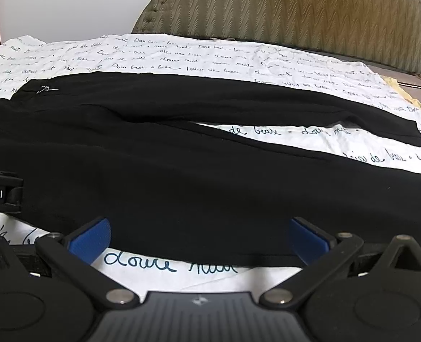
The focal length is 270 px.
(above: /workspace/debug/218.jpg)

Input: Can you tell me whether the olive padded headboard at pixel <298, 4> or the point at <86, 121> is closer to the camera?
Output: the point at <86, 121>
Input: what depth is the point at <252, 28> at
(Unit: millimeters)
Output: 1097 mm
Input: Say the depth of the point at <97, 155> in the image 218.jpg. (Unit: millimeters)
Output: 245 mm
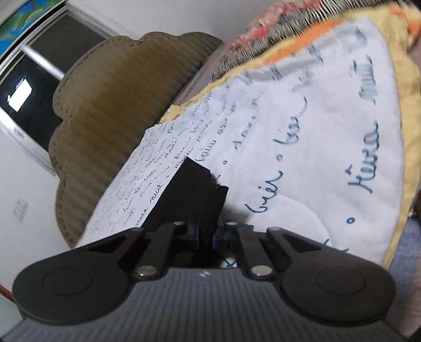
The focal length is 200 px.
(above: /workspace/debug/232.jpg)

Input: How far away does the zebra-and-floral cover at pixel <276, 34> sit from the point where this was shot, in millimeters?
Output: 419 mm
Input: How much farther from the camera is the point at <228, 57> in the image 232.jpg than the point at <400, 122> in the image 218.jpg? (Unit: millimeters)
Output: 256 mm
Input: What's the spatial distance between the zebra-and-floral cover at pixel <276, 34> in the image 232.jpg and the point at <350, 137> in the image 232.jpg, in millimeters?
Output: 498 mm
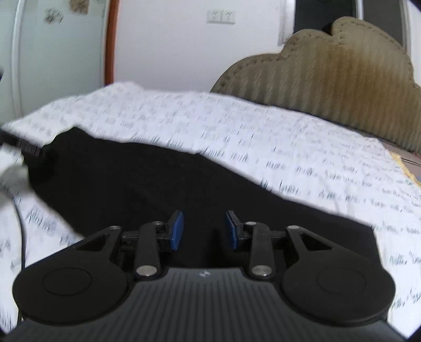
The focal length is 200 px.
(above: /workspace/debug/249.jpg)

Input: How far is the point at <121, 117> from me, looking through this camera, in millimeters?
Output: 524 mm
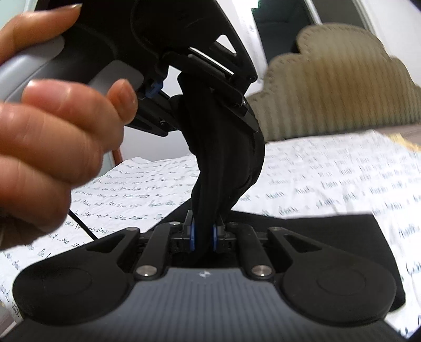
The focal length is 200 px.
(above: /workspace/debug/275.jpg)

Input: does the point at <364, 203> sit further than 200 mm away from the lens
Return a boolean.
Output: true
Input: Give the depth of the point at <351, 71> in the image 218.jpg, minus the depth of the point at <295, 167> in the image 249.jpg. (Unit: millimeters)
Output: 367 mm
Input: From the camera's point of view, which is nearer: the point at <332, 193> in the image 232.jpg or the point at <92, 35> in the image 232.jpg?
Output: the point at <332, 193> in the image 232.jpg
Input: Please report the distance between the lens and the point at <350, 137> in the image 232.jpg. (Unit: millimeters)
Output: 90 mm
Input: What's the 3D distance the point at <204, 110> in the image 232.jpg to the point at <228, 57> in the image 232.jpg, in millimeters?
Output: 429 mm
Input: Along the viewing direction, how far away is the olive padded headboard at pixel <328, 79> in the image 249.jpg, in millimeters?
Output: 919 mm
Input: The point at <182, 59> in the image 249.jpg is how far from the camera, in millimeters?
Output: 1090 mm
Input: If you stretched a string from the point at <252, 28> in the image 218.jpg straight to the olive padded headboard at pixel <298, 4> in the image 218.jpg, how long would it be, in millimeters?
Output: 270 mm
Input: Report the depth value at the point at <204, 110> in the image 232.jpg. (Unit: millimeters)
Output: 375 mm
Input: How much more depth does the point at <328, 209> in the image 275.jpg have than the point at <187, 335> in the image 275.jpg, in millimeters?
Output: 248 mm
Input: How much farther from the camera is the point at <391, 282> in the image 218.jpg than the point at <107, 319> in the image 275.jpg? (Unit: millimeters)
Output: 21 mm
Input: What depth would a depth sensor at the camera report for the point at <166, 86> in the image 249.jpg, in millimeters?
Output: 1195 mm
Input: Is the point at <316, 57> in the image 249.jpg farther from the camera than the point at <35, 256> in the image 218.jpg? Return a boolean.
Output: true
